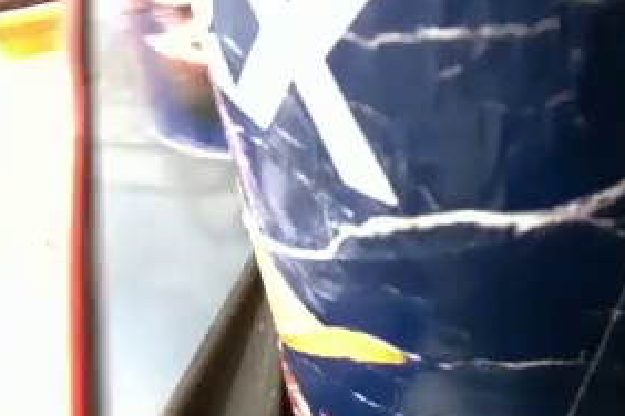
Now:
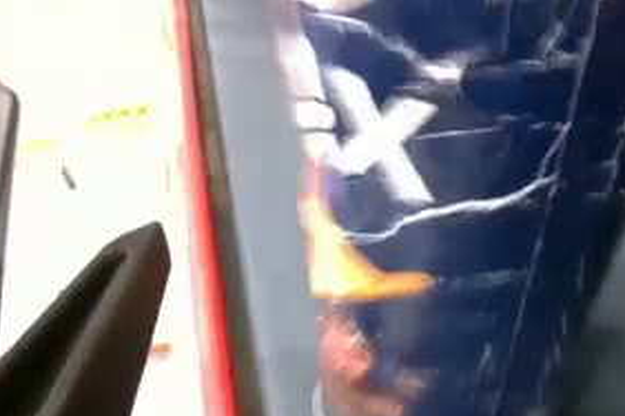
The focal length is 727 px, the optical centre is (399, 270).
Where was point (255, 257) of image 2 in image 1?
[127, 394]
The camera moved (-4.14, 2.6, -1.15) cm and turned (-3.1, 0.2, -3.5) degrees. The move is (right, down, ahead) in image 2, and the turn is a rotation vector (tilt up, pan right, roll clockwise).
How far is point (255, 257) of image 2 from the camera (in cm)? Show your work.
In image 1: (127, 394)
Lens distortion: small
Without the rotation = (127, 394) rotated by (3.1, -0.2, 3.5) degrees = (120, 337)
Shift in x = 120 - 255 = -135 px
Pixels from centre = 120 - 399 = -279 px
Depth = (focal length * move right - pixels from centre * move ahead) / shift = (727 * (-4.14) - (-279) * (-1.15)) / (-135) = (-3009.78 - 320.85) / (-135) = -3330.63 / (-135) = 24.7 cm
